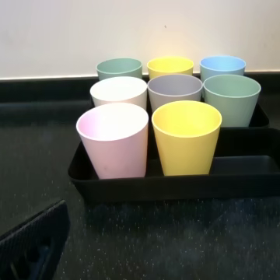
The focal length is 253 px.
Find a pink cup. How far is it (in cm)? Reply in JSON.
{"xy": [114, 140], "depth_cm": 23.7}
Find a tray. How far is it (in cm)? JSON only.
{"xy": [257, 185], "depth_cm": 27.3}
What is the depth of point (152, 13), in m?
0.420
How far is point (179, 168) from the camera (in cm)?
26.8
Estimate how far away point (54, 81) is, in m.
0.472
